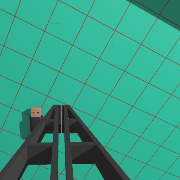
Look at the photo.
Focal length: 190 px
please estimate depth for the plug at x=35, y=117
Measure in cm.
23 centimetres
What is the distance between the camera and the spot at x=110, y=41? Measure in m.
0.22 metres
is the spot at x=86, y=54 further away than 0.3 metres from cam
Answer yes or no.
no
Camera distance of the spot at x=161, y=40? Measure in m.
0.22 metres
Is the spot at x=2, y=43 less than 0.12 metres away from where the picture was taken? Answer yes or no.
no
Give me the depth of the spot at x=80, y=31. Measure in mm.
208 millimetres
